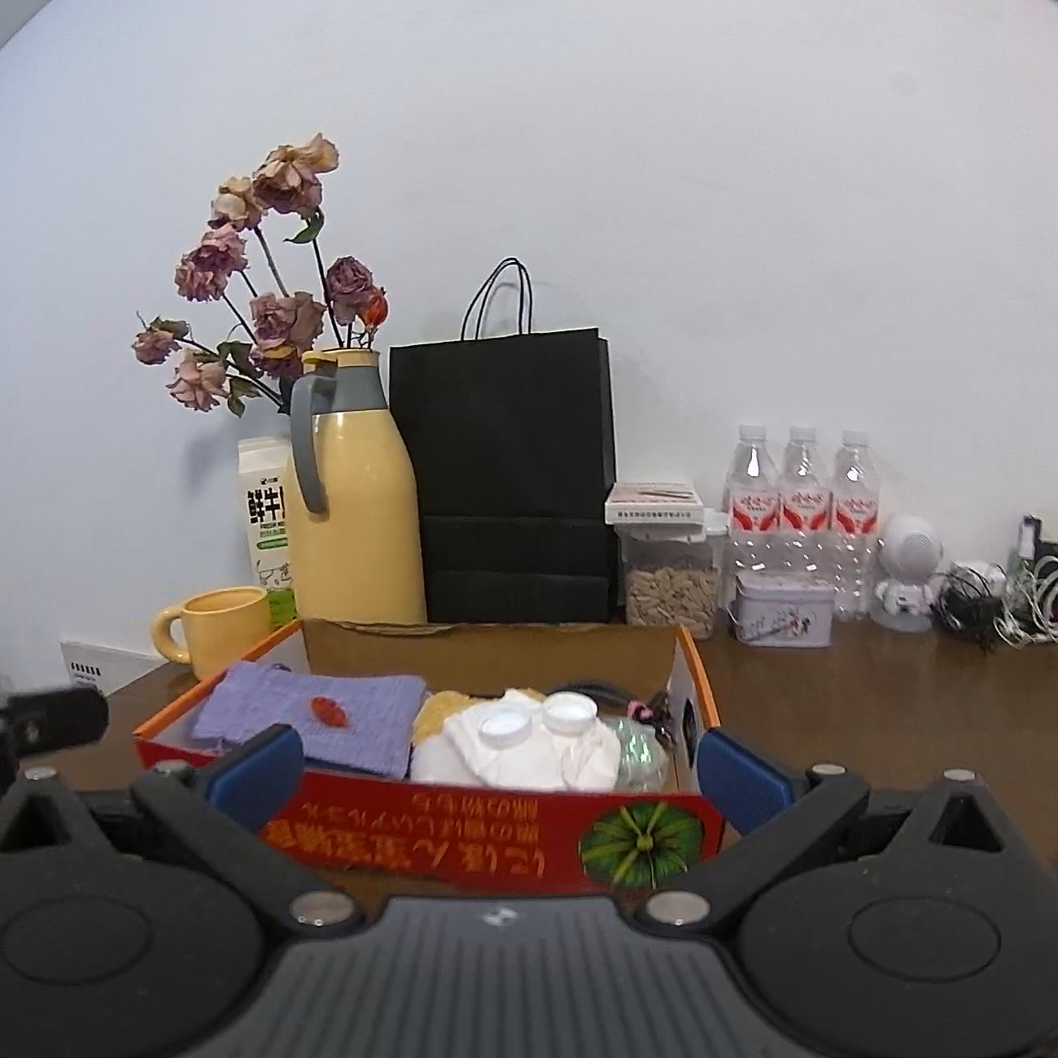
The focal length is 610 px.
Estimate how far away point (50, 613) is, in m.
1.131
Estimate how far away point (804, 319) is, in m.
0.604
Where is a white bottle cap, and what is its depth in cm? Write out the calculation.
Position in the image: (566, 714)
Edges: (544, 710), (596, 718)
Size in pixels = √((596 − 544)² + (718 − 710)²) = 53 px
True size ≈ 2.9 cm
Distance from the camera = focal length × true size ÷ size in pixels = 610 × 2.9 ÷ 53 = 33.4 cm
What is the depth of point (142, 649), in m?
1.052
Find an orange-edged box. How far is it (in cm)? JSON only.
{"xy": [485, 839], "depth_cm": 26.9}
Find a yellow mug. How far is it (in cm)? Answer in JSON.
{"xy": [223, 622], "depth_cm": 53.4}
